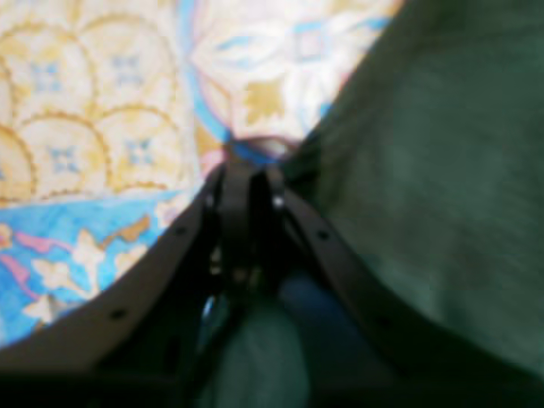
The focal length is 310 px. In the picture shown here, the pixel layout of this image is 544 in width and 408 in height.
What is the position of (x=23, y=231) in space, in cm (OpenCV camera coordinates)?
(-9.5, 1.0, 11.1)

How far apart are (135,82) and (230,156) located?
4.0 cm

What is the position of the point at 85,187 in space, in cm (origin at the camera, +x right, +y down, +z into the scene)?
(-6.9, -0.6, 10.9)

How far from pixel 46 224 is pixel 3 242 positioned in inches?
0.75

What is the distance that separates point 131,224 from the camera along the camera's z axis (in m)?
0.115

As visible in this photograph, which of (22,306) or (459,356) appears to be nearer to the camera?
(459,356)

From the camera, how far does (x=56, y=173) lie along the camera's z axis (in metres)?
0.107

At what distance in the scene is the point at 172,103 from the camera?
105 millimetres

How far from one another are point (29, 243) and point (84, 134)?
0.162ft

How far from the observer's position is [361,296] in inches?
2.49

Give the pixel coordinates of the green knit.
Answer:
[480, 199]

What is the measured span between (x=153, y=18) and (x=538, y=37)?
4.91 inches

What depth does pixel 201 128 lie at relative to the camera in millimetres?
108

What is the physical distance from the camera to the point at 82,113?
0.336 ft

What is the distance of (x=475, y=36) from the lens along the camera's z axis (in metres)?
0.105

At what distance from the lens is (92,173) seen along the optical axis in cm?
10.8

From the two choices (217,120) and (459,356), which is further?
(217,120)
